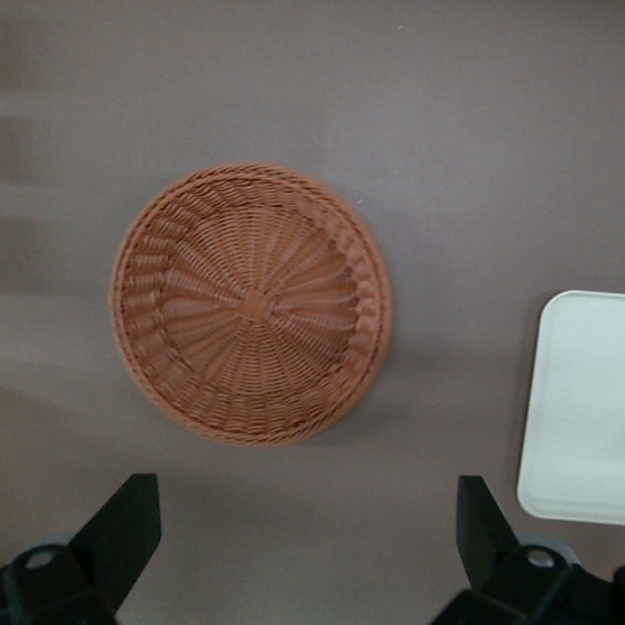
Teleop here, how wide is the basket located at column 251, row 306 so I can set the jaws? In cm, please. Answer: 28.9 cm
